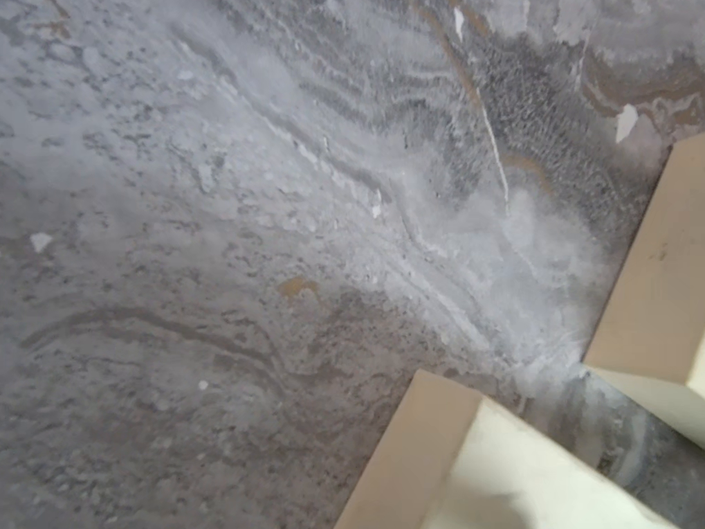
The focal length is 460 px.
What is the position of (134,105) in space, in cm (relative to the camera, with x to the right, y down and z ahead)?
(-4.5, -3.1, 10.8)

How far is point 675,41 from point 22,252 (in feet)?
0.619

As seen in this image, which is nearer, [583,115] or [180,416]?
[180,416]

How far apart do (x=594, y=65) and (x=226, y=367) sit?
13.2 centimetres

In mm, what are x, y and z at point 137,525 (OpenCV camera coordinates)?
(-45, 53, 102)

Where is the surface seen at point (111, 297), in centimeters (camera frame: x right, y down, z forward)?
(-4.9, 0.7, 10.4)

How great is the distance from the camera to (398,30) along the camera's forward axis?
0.404ft

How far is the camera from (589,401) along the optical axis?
0.131 metres

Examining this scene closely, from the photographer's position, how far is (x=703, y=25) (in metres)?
0.150

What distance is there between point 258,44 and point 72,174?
0.155ft

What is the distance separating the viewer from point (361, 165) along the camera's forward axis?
0.119 metres

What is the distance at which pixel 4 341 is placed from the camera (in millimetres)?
100

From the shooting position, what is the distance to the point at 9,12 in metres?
0.104

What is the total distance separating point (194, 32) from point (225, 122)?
1.9 cm

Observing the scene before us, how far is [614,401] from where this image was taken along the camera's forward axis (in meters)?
0.134

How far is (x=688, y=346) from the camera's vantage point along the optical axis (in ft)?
0.333

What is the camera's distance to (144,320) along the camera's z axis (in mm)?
105

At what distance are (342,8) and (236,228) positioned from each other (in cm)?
5.7

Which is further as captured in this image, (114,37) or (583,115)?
(583,115)

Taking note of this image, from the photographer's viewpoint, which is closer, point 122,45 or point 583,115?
point 122,45

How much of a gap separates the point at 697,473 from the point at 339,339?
13.3 centimetres
